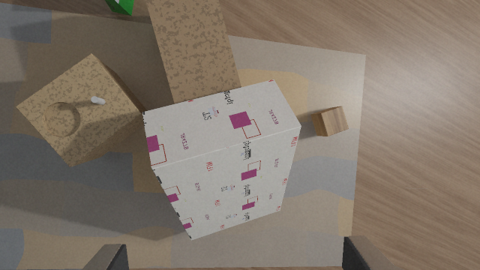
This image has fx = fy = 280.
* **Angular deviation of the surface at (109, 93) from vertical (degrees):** 90 degrees
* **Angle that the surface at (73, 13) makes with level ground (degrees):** 5 degrees
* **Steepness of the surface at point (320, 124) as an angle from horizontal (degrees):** 89 degrees
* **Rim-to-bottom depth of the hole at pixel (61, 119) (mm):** 4mm
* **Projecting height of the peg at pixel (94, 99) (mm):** 17mm
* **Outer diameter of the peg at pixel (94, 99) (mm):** 5mm
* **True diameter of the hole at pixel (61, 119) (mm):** 26mm
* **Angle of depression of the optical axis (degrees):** 79 degrees
